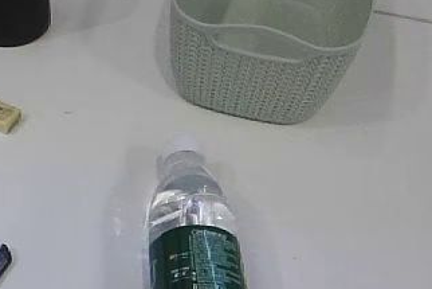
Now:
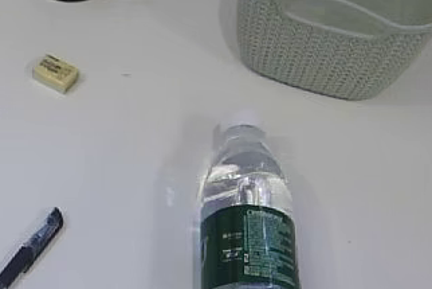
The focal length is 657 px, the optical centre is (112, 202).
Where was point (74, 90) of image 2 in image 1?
[17, 130]
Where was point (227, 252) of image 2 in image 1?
[175, 272]
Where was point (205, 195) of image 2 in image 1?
[151, 220]
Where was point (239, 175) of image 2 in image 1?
[182, 197]
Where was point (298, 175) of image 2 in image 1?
[240, 196]
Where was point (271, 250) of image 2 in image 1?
[218, 267]
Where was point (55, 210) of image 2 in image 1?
[3, 246]
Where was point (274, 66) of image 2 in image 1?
[210, 96]
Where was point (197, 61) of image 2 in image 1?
[136, 96]
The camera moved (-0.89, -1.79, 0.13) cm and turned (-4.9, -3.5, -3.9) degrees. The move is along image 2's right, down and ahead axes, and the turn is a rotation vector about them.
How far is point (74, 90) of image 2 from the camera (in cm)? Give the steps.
Same point in image 1: (17, 130)
Lens distortion: small
Corrected for the turn = (17, 130) rotated by (4.9, 3.5, 3.9) degrees = (64, 68)
Parallax in y = 68 - 90 = -22 px
Pixels from centre = 68 - 202 = -134 px
Depth = (focal length * move down - pixels from centre * move ahead) / parallax = (657 * (-1.79) - (-134) * 0.13) / (-22) = (-1176.03 - (-17.42)) / (-22) = -1158.61 / (-22) = 52.7 cm
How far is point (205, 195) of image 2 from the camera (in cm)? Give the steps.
Same point in image 1: (151, 220)
Lens distortion: small
Corrected for the turn = (151, 220) rotated by (4.9, 3.5, 3.9) degrees = (192, 168)
Parallax in y = 168 - 195 = -27 px
Pixels from centre = 168 - 202 = -34 px
Depth = (focal length * move down - pixels from centre * move ahead) / parallax = (657 * (-1.79) - (-34) * 0.13) / (-27) = (-1176.03 - (-4.42)) / (-27) = -1171.61 / (-27) = 43.4 cm
